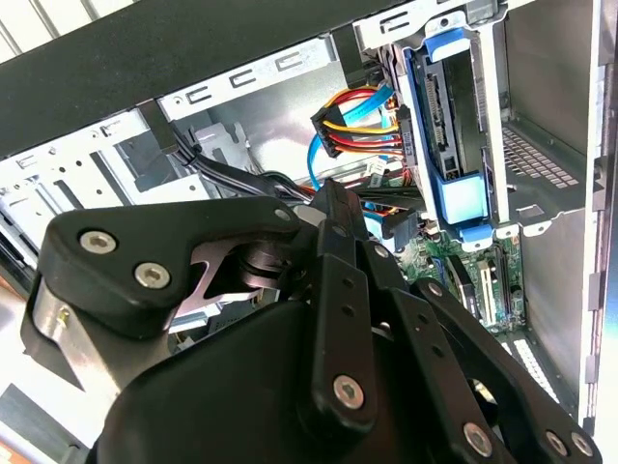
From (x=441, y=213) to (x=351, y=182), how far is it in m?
0.149

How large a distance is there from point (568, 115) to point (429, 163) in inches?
3.96

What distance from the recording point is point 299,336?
80mm

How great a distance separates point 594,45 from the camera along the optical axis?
16.0 cm

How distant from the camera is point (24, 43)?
30.2 cm

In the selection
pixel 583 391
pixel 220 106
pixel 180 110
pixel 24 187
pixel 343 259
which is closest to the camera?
pixel 343 259

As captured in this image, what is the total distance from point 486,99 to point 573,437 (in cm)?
15.2

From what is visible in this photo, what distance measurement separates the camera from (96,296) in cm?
6.9

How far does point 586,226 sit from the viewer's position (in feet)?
0.676

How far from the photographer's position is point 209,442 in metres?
0.054

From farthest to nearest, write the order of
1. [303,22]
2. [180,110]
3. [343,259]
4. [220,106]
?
[220,106], [180,110], [303,22], [343,259]

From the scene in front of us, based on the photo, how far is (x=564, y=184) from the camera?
0.233 meters

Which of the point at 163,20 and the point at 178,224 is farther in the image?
the point at 163,20

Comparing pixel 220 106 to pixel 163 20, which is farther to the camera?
pixel 220 106

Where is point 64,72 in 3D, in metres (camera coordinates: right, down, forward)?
(-0.106, -0.068, 0.165)

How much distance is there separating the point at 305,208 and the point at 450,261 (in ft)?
0.888

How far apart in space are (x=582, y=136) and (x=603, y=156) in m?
0.058

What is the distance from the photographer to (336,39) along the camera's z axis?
0.523ft

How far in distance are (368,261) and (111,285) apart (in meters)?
0.074

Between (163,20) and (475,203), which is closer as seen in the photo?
(163,20)

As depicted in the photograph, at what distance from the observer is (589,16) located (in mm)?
188

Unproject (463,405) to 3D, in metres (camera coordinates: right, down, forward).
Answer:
(0.030, 0.034, 0.073)

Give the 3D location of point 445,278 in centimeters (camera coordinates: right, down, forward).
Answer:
(14.1, 5.0, 39.0)
